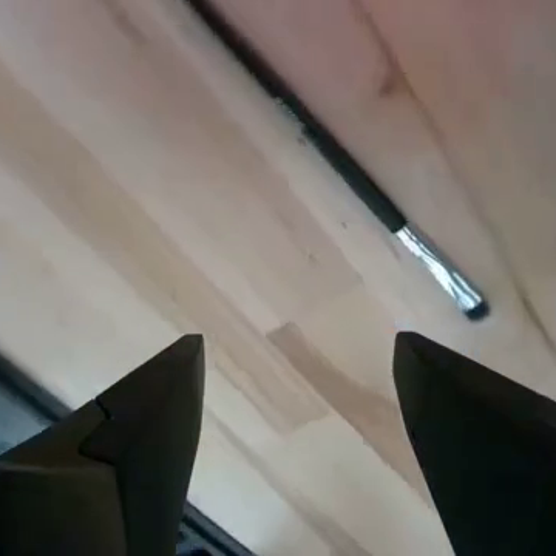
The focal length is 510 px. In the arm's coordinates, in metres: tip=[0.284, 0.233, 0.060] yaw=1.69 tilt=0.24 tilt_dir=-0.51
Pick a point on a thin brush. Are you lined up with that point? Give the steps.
Thin brush: pixel (345, 162)
Spot straight below the gripper: (323, 229)
Error right in the image ≈ 0.005 m
Error up in the image ≈ 0.023 m
Image right, in the arm's axes = (cos(yaw), sin(yaw)) = (cos(1.69), sin(1.69)) = (-0.119, 0.993)
Image up, in the arm's axes = (-sin(yaw), cos(yaw)) = (-0.993, -0.119)
Move = error right * image right + error up * image up = 0.005 * (-0.119, 0.993) + 0.023 * (-0.993, -0.119) = (-0.023, 0.002) m
Goal = tip + move = (0.284, 0.233) + (-0.023, 0.002) = (0.261, 0.235) m
Distance to move = sqrt((-0.023)^2 + 0.002^2) = 0.023 m
Lined up (within 0.02 m)? 0.023 >= 0.02, so no
